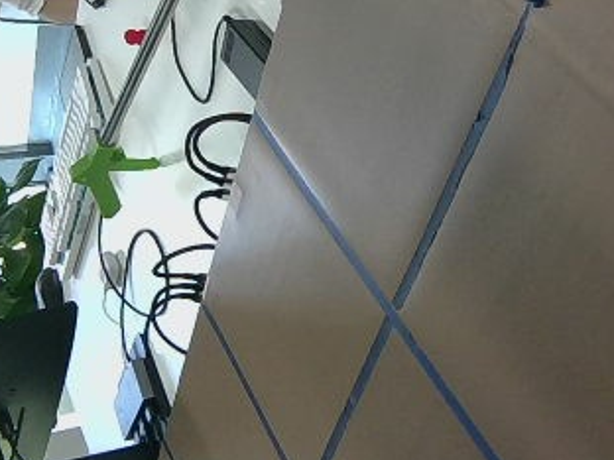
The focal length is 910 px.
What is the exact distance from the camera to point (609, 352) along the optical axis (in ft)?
1.59

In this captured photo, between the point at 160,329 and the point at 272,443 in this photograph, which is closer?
the point at 272,443

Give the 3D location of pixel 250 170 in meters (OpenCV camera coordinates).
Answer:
(-0.050, -0.053, 0.804)

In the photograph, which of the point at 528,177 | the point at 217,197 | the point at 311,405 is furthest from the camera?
the point at 217,197

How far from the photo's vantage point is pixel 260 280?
820mm

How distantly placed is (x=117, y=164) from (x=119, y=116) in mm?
94

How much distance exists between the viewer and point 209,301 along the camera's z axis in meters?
0.93

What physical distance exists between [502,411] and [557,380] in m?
0.06

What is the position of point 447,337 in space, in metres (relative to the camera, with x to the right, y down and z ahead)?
(0.091, 0.069, 0.600)

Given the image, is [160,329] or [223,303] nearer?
[223,303]

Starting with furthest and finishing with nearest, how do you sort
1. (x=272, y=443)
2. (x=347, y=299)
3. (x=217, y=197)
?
(x=217, y=197) → (x=272, y=443) → (x=347, y=299)

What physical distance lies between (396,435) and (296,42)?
0.31m

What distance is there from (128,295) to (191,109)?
361 mm

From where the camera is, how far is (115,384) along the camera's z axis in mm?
1417

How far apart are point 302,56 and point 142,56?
336 millimetres

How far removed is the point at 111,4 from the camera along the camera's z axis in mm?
1246

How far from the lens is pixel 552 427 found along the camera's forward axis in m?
0.53

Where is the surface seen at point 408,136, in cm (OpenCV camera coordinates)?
(6.7, -6.2, 60.2)

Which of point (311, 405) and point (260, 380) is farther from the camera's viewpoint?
point (260, 380)

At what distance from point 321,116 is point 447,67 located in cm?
15.5

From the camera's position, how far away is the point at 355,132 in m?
0.66

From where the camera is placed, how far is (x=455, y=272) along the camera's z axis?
58.1 centimetres

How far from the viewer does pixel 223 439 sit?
94.4 centimetres
